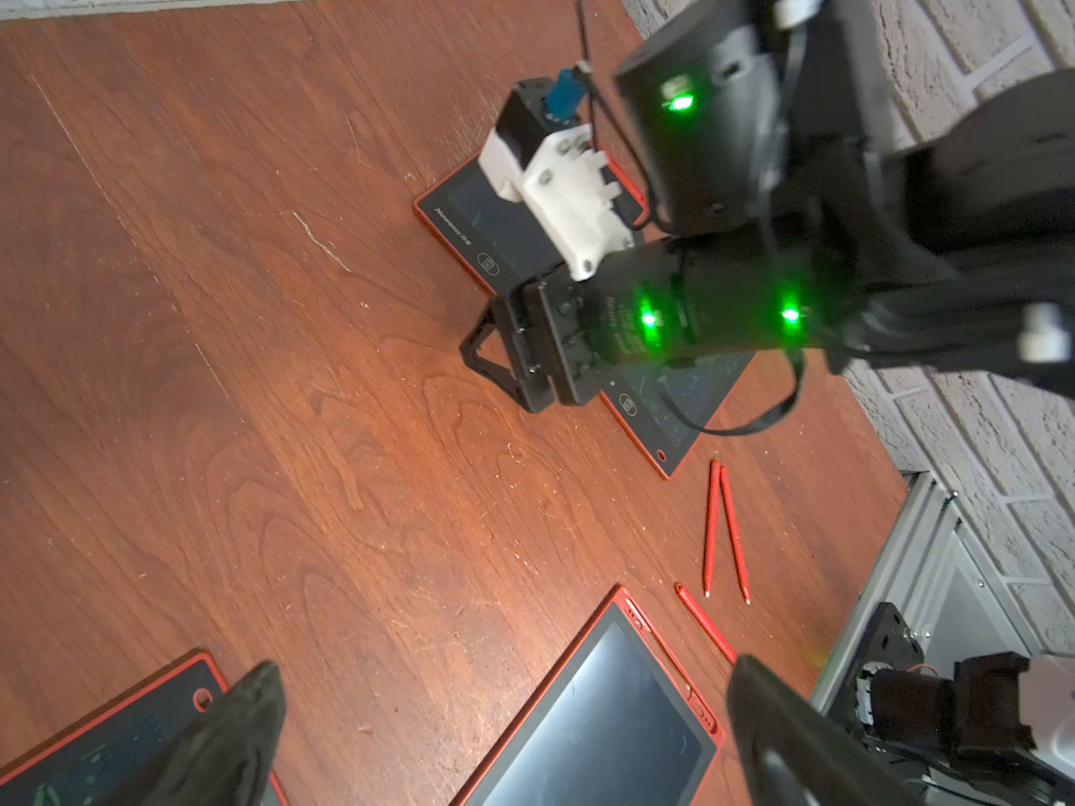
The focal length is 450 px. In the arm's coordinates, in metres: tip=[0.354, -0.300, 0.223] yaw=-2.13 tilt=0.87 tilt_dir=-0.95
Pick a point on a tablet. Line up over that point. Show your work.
Tablet: pixel (616, 734)
Where the gripper would land: (373, 607)
Error right in the image ≈ 0.173 m
Error up in the image ≈ -0.083 m
Image right, in the arm's axes = (cos(yaw), sin(yaw)) = (cos(-2.13), sin(-2.13)) = (-0.531, -0.848)
Image up, in the arm's axes = (-sin(yaw), cos(yaw)) = (0.848, -0.531)
Move = error right × image right + error up × image up = 0.173 × (-0.531, -0.848) + (-0.083) × (0.848, -0.531) = (-0.162, -0.103) m
Target = tip + move = (0.354, -0.300) + (-0.162, -0.103) = (0.192, -0.403) m
Length of the move = √((-0.162)² + (-0.103)²) = 0.192 m
Lined up already (within 0.02 m)? 0.192 ≥ 0.02, so no
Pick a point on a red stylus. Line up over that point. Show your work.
Red stylus: pixel (728, 499)
Where the gripper would land: (373, 607)
Error right in the image ≈ 0.309 m
Error up in the image ≈ 0.078 m
Image right, in the arm's axes = (cos(yaw), sin(yaw)) = (cos(-2.13), sin(-2.13)) = (-0.531, -0.848)
Image up, in the arm's axes = (-sin(yaw), cos(yaw)) = (0.848, -0.531)
Move = error right × image right + error up × image up = 0.309 × (-0.531, -0.848) + 0.078 × (0.848, -0.531) = (-0.098, -0.303) m
Target = tip + move = (0.354, -0.300) + (-0.098, -0.303) = (0.256, -0.603) m
Length of the move = √((-0.098)² + (-0.303)²) = 0.318 m
Lined up already (within 0.02 m)? 0.318 ≥ 0.02, so no
